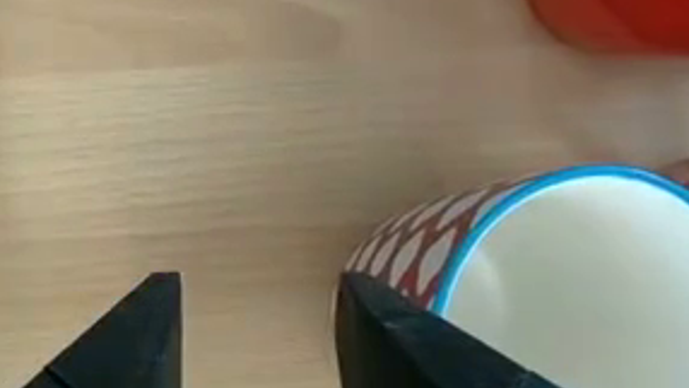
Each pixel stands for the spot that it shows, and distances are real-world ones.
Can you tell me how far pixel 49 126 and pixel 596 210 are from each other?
16.5 cm

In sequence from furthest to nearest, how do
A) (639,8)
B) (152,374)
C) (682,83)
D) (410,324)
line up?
1. (682,83)
2. (639,8)
3. (410,324)
4. (152,374)

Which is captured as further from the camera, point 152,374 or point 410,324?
point 410,324

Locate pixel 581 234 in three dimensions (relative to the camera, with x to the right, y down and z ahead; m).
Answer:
(0.054, 0.010, 0.196)

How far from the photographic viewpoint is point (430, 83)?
289 millimetres

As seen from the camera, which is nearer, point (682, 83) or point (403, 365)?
point (403, 365)

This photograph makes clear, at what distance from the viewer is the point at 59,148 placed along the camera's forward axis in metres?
0.247

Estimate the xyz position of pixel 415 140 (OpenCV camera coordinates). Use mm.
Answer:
(24, -19, 286)

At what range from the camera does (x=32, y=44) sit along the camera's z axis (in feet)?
0.807

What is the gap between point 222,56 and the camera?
0.266m

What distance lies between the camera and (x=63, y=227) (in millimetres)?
246

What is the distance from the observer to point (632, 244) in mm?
190

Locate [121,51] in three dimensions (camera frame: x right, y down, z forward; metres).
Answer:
(-0.075, -0.048, 0.255)

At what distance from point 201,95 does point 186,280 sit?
2.49 inches

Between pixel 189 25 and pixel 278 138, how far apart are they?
5.0 centimetres

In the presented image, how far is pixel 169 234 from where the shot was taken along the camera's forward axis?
10.13 inches

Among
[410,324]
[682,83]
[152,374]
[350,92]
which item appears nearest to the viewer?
[152,374]

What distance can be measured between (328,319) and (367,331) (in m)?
0.181

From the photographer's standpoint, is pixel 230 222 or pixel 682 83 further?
pixel 682 83

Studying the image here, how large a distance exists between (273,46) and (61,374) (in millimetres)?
213

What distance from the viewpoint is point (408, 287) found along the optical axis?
18.7cm

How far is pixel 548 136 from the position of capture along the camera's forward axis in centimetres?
30.2

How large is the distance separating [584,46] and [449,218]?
134 mm
